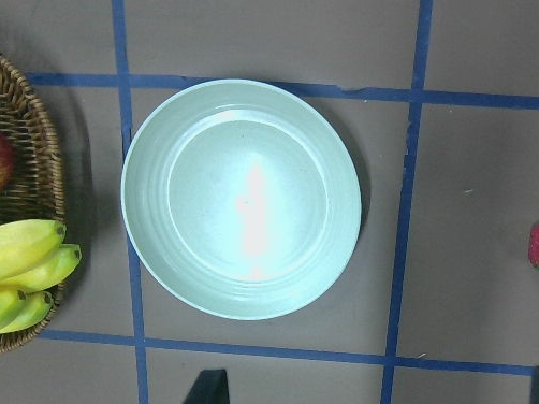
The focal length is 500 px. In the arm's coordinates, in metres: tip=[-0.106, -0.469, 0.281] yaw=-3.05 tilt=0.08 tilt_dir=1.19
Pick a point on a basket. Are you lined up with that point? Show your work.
Basket: at (34, 192)
Where the gripper would land: (374, 211)
Error right in the image ≈ -0.291 m
Error up in the image ≈ 0.022 m
Image right, in the arm's axes = (cos(yaw), sin(yaw)) = (cos(-3.05), sin(-3.05)) = (-0.996, -0.091)
Image up, in the arm's axes = (-sin(yaw), cos(yaw)) = (0.091, -0.996)
Move = error right × image right + error up × image up = -0.291 × (-0.996, -0.091) + 0.022 × (0.091, -0.996) = (0.292, 0.005) m
Goal = tip + move = (-0.106, -0.469) + (0.292, 0.005) = (0.186, -0.464) m
Distance to move = √(0.292² + 0.005²) = 0.292 m
Lined up (within 0.02 m)? 0.292 ≥ 0.02, so no
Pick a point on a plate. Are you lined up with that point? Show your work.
Plate: at (242, 188)
Where the gripper would land: (374, 211)
Error right in the image ≈ -0.111 m
Error up in the image ≈ 0.022 m
Image right, in the arm's axes = (cos(yaw), sin(yaw)) = (cos(-3.05), sin(-3.05)) = (-0.996, -0.091)
Image up, in the arm's axes = (-sin(yaw), cos(yaw)) = (0.091, -0.996)
Move = error right × image right + error up × image up = -0.111 × (-0.996, -0.091) + 0.022 × (0.091, -0.996) = (0.113, -0.012) m
Goal = tip + move = (-0.106, -0.469) + (0.113, -0.012) = (0.007, -0.481) m
Distance to move = √(0.113² + (-0.012)²) = 0.114 m
Lined up (within 0.02 m)? 0.114 ≥ 0.02, so no
